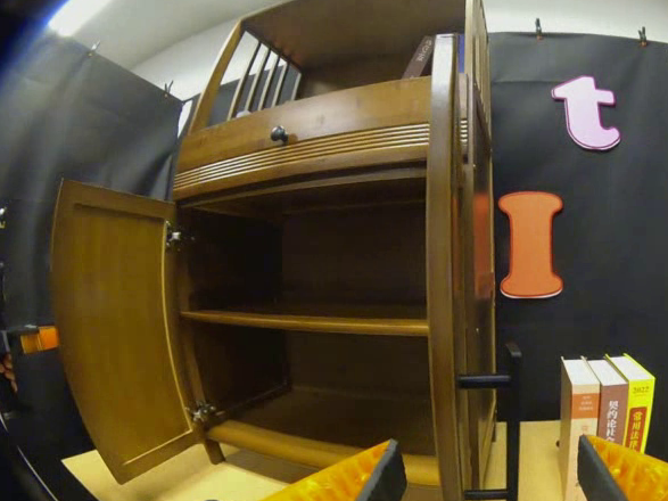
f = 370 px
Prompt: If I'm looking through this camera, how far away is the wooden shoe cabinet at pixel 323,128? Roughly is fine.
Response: 55 cm

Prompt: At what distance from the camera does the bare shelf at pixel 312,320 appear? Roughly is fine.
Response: 56 cm

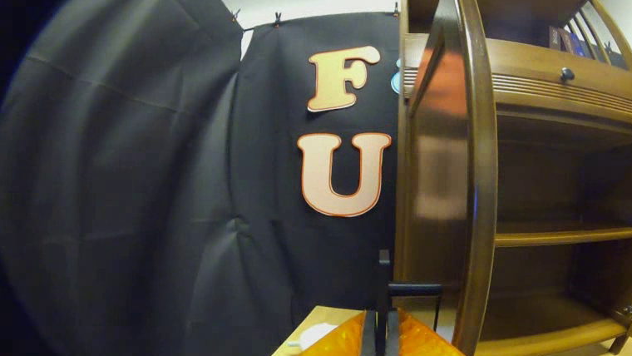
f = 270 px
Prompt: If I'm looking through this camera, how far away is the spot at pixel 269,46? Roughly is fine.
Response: 113 cm

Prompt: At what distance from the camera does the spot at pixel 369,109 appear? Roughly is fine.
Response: 93 cm

